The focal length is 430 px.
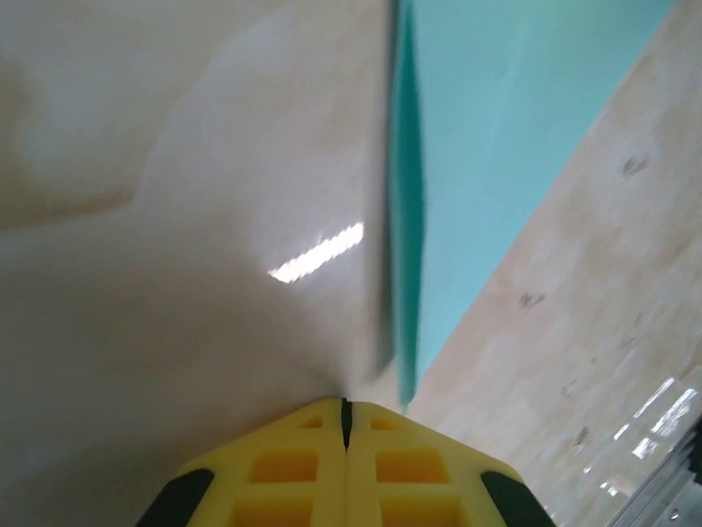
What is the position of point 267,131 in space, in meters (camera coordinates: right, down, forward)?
(-0.012, -0.021, 0.066)

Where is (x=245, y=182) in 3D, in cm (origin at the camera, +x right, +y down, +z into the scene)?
(-1.5, -1.3, 6.7)

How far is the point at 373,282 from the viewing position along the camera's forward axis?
3.46 inches

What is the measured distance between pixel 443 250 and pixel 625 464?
0.206m

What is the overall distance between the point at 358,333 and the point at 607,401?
0.475ft

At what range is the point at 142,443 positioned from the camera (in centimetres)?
7.2

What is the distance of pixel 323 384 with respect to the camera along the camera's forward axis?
0.294 ft

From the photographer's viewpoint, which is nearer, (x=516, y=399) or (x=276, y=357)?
(x=276, y=357)

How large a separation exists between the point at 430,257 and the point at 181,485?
6.3cm

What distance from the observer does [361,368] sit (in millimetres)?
94

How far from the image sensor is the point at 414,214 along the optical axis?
87 mm

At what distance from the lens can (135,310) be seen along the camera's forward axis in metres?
0.064

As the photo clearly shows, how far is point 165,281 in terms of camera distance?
6.5 cm

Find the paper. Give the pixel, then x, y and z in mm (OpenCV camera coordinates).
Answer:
(494, 132), at (32, -29, 92)

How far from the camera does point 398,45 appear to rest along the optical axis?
0.241 feet

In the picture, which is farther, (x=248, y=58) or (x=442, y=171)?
(x=442, y=171)

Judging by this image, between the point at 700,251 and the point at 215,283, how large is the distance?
0.206 meters

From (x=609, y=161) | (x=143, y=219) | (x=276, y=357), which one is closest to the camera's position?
(x=143, y=219)
